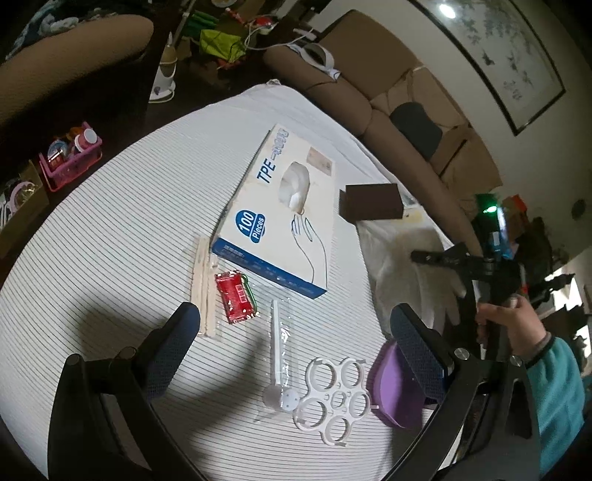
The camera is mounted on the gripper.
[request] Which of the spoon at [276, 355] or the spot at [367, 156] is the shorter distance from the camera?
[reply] the spoon at [276, 355]
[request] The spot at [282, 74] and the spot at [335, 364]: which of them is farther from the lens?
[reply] the spot at [282, 74]
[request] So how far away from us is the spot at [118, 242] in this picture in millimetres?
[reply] 159 millimeters
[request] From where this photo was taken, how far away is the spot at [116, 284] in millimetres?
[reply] 145 millimeters
